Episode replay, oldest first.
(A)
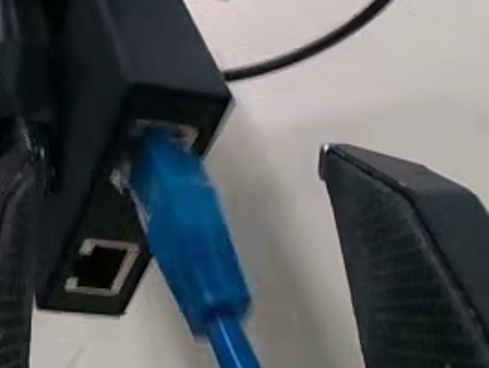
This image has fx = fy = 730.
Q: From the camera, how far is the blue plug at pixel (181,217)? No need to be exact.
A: ~11 cm
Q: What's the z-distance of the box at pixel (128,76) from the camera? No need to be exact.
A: ~12 cm
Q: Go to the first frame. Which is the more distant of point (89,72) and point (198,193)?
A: Point (89,72)
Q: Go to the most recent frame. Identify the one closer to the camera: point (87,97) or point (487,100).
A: Point (87,97)
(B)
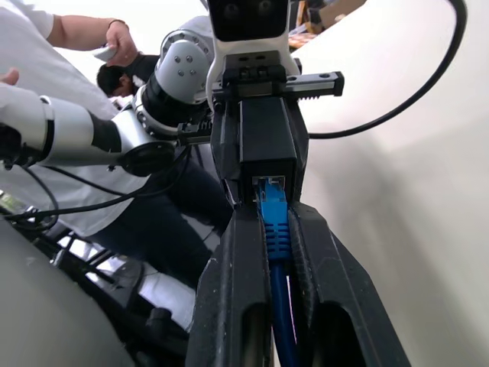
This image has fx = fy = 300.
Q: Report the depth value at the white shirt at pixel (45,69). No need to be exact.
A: ~66 cm
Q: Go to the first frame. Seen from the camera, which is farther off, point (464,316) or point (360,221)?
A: Point (360,221)
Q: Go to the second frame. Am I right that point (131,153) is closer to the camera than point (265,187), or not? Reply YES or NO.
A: NO
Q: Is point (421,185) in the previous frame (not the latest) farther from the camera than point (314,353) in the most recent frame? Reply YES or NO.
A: YES
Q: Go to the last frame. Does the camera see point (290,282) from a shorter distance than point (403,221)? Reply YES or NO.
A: YES
